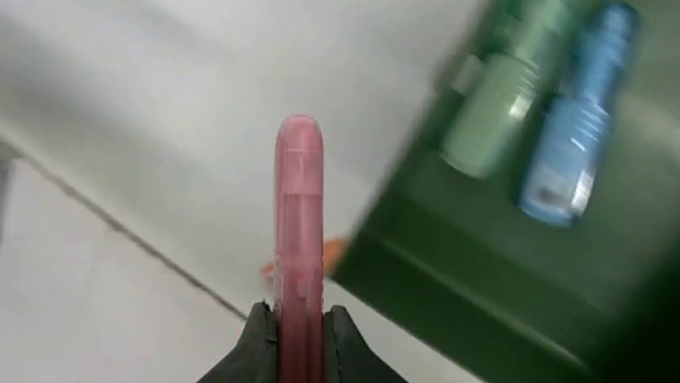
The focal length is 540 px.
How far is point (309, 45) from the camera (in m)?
0.40
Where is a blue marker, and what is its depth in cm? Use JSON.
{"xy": [578, 126], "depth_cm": 20.8}
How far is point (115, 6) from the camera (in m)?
0.45
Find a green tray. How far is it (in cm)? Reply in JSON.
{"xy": [605, 315], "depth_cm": 23.0}
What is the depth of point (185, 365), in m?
0.52
